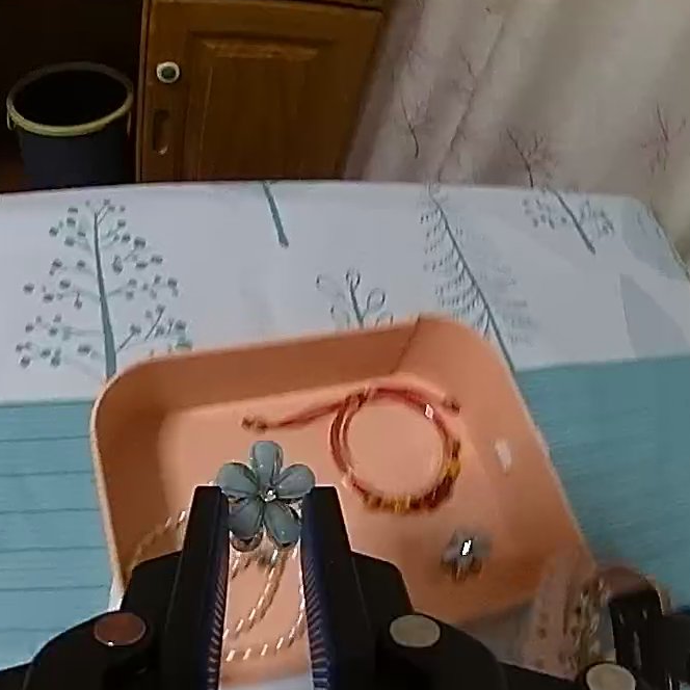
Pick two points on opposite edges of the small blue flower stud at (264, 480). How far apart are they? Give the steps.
True span ≈ 2.3 cm
Endpoints: (253, 443), (284, 547)
Span in pixels = √((284 − 253)² + (547 − 443)²) = 109 px
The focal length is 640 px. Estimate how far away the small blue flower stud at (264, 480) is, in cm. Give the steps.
Distance = focal length × true span / span in pixels = 640 × 2.3 / 109 = 13.5 cm
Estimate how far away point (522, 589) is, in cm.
24.6
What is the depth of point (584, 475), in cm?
29.8
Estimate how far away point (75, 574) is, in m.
0.24
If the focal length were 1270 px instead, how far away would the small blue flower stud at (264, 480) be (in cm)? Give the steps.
Distance = focal length × true span / span in pixels = 1270 × 2.3 / 109 = 26.8 cm
